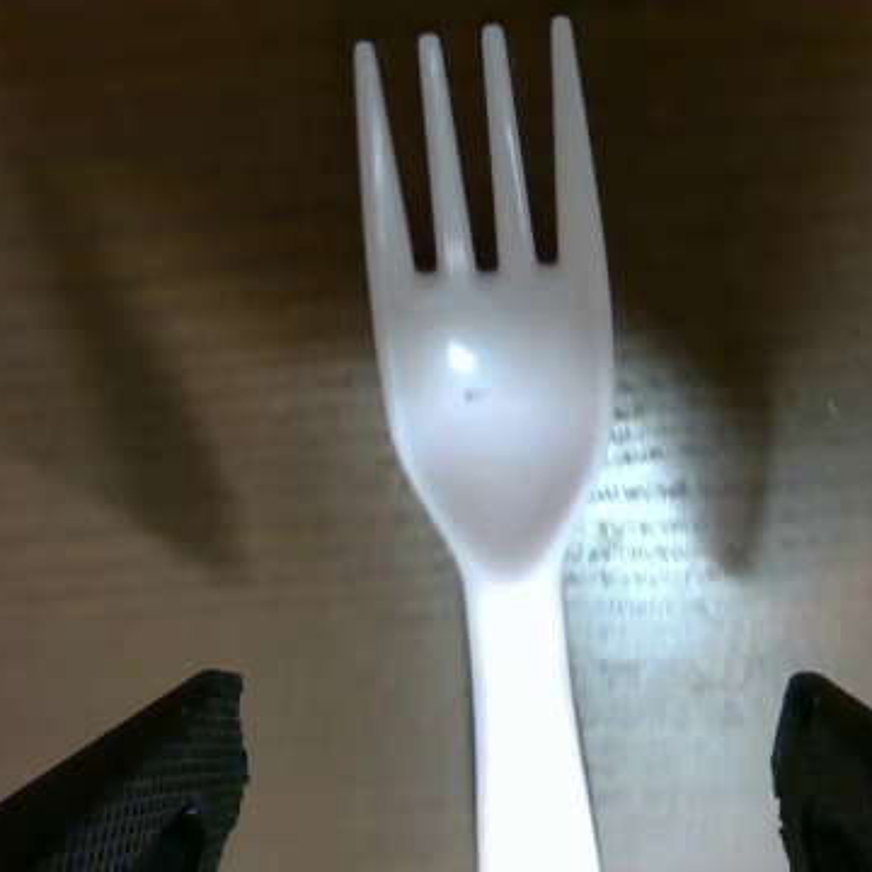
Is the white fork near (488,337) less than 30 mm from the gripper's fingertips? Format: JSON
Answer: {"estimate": false}
